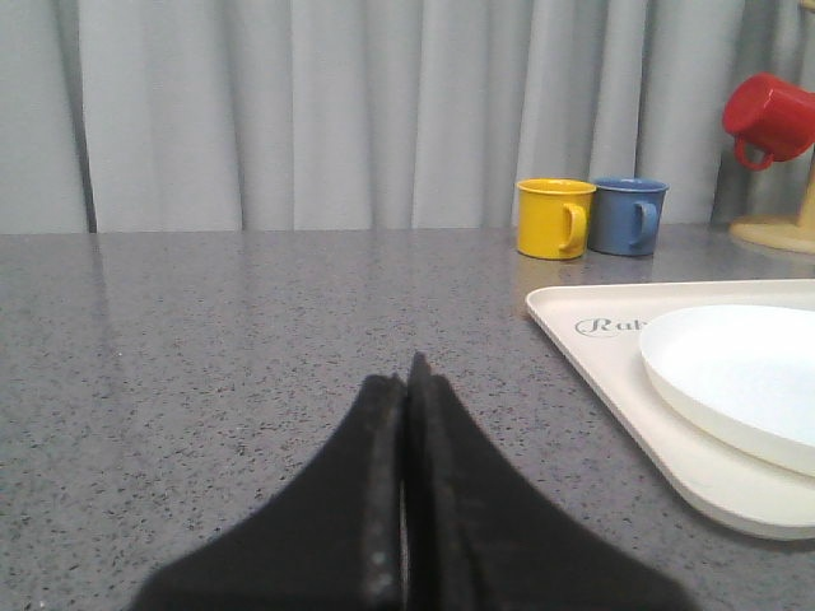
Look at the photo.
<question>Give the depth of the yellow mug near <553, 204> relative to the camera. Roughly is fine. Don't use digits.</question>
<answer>fifty-nine centimetres</answer>
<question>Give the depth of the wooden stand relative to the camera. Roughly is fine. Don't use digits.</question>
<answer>sixty-eight centimetres</answer>
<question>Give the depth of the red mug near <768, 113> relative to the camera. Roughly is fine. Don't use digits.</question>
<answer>sixty-two centimetres</answer>
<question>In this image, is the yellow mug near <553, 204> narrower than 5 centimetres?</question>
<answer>no</answer>
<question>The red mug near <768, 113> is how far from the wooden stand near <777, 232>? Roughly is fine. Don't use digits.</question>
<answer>thirteen centimetres</answer>
